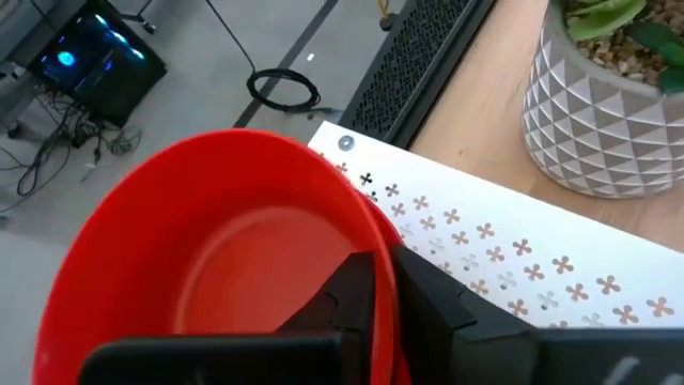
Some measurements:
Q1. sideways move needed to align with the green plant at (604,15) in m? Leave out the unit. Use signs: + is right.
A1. +0.121

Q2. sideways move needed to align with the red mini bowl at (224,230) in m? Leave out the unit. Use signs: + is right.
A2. -0.062

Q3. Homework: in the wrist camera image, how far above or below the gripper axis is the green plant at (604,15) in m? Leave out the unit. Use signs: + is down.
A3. -0.082

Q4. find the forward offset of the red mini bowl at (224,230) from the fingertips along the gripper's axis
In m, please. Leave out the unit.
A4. 0.038

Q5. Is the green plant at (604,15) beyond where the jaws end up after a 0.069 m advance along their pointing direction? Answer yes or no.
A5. Yes.

